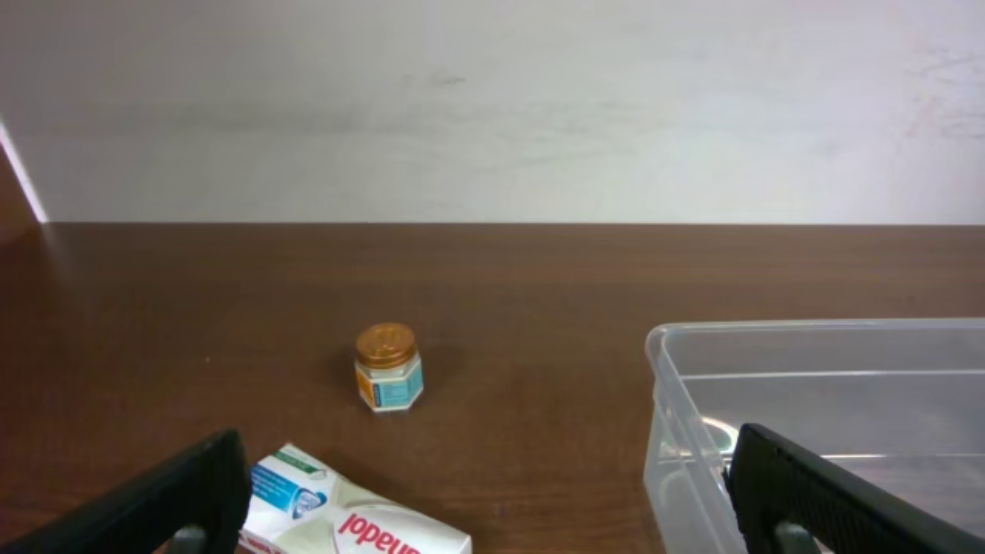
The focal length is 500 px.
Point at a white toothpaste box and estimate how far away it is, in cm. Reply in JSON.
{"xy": [316, 514], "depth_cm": 24.0}
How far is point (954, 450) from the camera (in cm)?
31.2
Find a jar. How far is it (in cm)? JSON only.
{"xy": [388, 359], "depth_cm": 32.4}
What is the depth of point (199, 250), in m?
0.566
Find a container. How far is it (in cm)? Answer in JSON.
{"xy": [864, 387], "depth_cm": 29.0}
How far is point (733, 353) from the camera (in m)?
0.279
